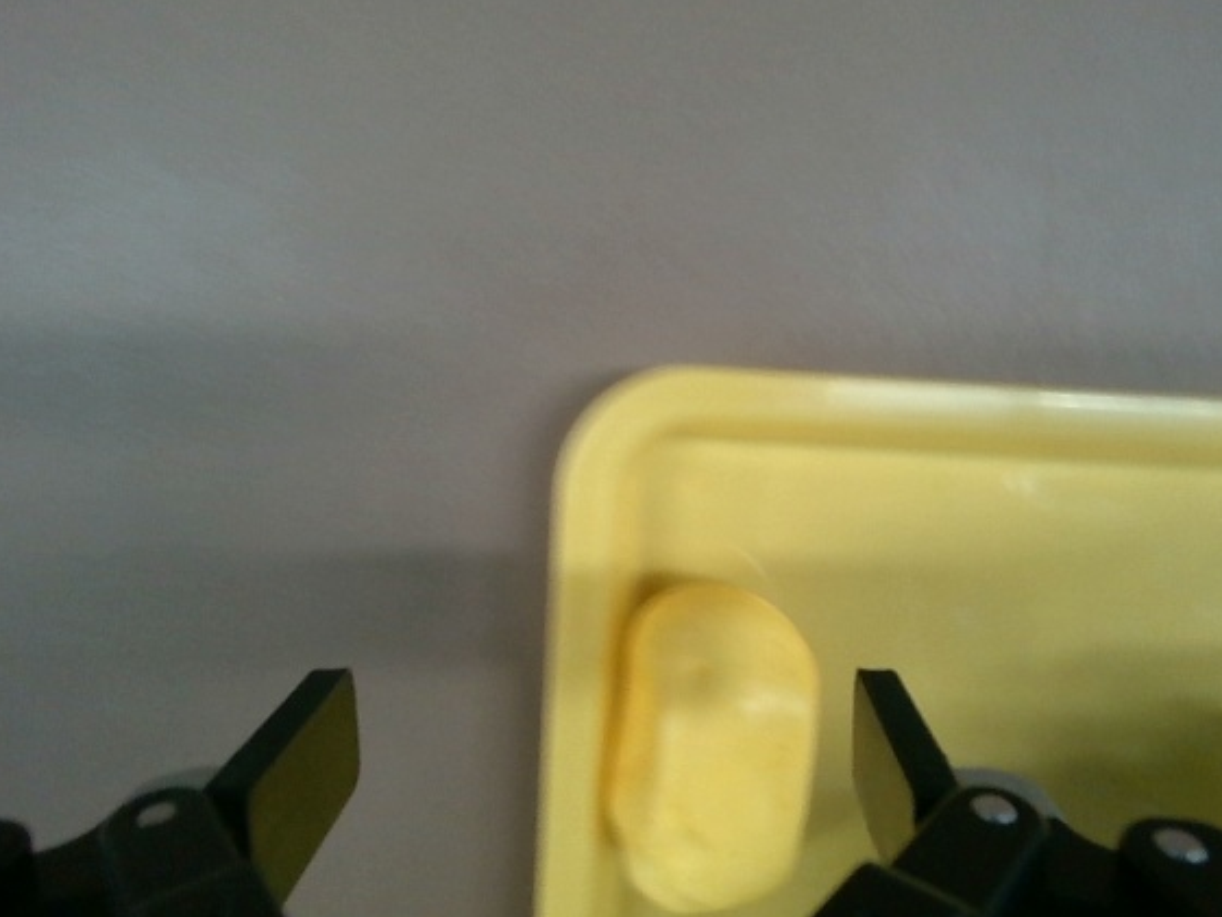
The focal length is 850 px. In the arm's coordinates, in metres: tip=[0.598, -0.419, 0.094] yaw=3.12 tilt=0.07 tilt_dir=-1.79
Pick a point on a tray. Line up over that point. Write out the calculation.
Tray: at (1101, 580)
Spot straight below the gripper: (623, 601)
Error right in the picture ≈ 0.155 m
Error up in the picture ≈ 0.000 m
Picture right, in the arm's axes = (cos(yaw), sin(yaw)) = (cos(3.12), sin(3.12)) = (-1.000, 0.022)
Picture up, in the arm's axes = (-sin(yaw), cos(yaw)) = (-0.022, -1.000)
Move = error right × picture right + error up × picture up = 0.155 × (-1.000, 0.022) + 0.000 × (-0.022, -1.000) = (-0.155, 0.003) m
Target = tip + move = (0.598, -0.419) + (-0.155, 0.003) = (0.443, -0.416) m
Distance to move = √((-0.155)² + 0.003²) = 0.155 m
Lined up before the move (within 0.02 m)? 0.155 ≥ 0.02, so no
